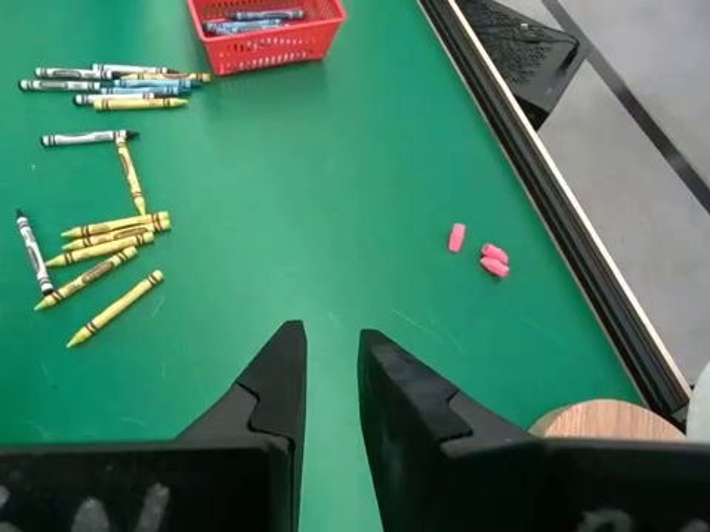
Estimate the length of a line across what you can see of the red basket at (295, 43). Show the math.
True size ≈ 14.7 cm
Opposite edges: (200, 37), (332, 37)
Size in the image = 332 - 200 = 132 px
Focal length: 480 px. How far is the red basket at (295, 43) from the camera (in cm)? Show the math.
Depth = focal length * true size / size in the image = 480 * 14.7 / 132 = 53.5 cm
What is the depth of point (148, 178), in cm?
45.1
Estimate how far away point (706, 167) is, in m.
1.684
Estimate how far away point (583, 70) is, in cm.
188.3
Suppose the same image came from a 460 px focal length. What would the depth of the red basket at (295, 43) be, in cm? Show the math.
Depth = focal length * true size / size in the image = 460 * 14.7 / 132 = 51.2 cm
